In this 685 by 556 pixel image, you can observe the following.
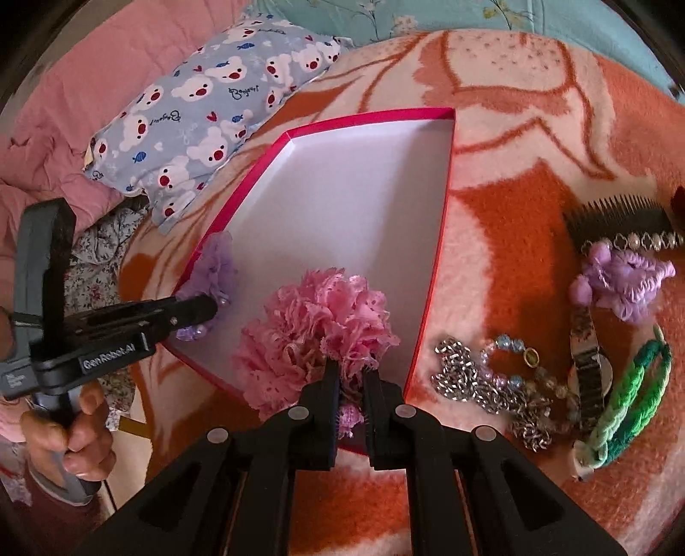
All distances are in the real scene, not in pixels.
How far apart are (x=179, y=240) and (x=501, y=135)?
421 mm

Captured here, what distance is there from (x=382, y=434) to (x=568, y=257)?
164 millimetres

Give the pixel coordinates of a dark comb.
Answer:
[616, 218]

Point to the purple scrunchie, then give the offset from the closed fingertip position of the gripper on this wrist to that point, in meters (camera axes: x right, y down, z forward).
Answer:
[214,269], offset (-0.103, -0.055, 0.054)

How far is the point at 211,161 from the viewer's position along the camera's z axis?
37.2 centimetres

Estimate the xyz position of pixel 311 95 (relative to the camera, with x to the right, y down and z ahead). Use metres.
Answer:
(-0.068, -0.374, 0.391)

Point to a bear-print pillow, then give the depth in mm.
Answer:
(205, 115), 319 mm

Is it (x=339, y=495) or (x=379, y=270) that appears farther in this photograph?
(x=379, y=270)

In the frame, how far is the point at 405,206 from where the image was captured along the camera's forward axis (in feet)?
0.60

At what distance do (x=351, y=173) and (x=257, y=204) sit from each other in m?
0.11

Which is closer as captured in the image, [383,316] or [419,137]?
[383,316]

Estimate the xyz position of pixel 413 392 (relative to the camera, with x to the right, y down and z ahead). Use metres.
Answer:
(0.035, 0.053, 0.131)

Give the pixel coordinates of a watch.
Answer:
(591,359)

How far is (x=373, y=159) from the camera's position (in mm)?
223

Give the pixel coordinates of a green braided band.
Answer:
(629, 385)

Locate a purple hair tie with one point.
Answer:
[620,282]

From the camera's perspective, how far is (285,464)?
5.5 centimetres

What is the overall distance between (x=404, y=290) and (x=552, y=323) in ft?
0.32

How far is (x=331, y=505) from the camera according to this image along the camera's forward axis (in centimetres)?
10.8

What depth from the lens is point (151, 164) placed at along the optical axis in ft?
1.03

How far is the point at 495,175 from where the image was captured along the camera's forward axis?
0.577 ft

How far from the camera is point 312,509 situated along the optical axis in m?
0.11

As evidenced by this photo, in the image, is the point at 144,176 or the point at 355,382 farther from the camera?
the point at 144,176
